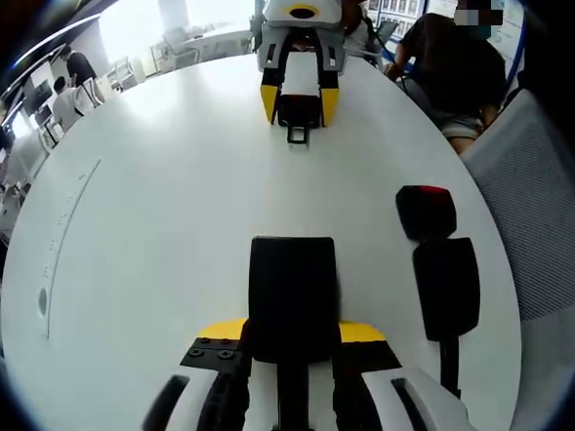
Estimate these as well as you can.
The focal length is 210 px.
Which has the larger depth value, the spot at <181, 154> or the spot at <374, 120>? spot at <374, 120>
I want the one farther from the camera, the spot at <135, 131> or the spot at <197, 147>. spot at <135, 131>
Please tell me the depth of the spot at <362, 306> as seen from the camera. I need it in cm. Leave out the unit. 12
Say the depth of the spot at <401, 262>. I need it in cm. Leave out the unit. 14
